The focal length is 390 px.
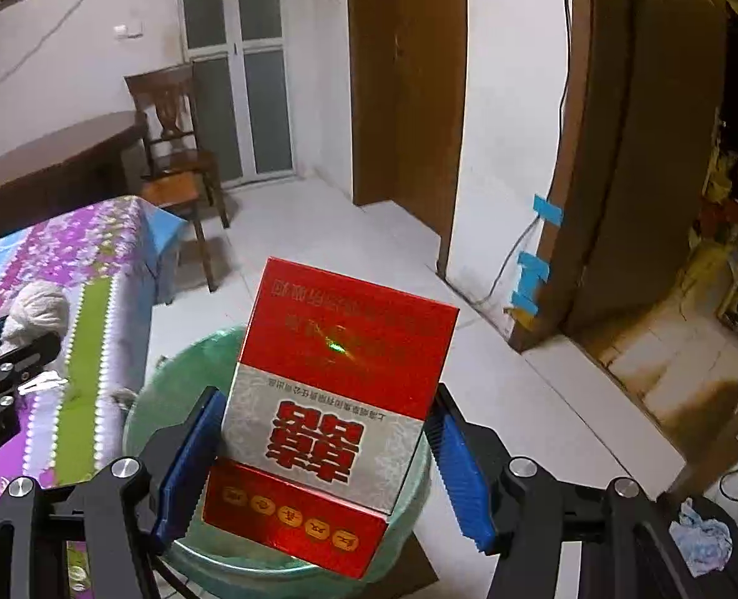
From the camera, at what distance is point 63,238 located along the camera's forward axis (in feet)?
1.68

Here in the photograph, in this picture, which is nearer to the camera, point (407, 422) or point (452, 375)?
point (407, 422)

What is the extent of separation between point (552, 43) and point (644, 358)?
4.140ft

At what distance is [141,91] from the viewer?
1.71m

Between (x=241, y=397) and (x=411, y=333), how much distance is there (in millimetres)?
49

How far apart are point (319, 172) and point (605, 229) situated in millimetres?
2030

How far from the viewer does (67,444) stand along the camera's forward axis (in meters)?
0.23

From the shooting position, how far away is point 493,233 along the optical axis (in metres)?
1.32

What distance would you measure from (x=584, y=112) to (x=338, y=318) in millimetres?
1069

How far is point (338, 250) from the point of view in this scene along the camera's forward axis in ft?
6.18

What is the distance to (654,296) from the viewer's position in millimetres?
1572

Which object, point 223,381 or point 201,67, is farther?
point 201,67

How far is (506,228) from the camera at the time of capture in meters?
1.25

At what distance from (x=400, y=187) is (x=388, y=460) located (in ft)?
7.35

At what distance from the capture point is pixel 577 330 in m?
1.45

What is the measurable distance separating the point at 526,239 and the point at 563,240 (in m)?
0.13

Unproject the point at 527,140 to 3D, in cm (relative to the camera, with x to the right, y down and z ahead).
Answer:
(49.9, -48.1, 104.4)

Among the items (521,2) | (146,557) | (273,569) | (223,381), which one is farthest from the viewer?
(521,2)

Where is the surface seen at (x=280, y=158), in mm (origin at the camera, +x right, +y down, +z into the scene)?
(-619, -1012, 2564)

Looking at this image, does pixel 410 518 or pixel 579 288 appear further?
pixel 579 288

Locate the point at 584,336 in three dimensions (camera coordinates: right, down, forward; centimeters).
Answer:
(91.1, 15.4, 143.0)

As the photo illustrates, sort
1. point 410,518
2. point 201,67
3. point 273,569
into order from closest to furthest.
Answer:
1. point 273,569
2. point 410,518
3. point 201,67

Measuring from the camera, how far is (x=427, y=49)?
5.027 ft
